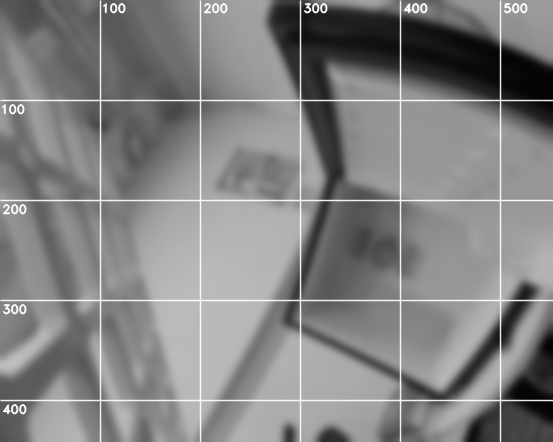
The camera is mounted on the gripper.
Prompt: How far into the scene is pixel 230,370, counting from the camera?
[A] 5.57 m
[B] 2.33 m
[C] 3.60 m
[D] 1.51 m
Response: D

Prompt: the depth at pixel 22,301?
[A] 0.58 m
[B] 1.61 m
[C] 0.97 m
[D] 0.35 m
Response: B

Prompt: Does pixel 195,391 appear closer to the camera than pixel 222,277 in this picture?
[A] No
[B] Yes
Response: B

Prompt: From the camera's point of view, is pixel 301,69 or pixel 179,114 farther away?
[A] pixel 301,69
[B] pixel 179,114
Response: B

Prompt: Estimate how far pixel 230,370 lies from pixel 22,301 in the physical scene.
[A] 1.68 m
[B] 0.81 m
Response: A

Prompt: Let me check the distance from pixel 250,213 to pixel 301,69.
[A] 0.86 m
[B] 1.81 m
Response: B

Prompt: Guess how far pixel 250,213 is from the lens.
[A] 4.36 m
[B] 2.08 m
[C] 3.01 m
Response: B

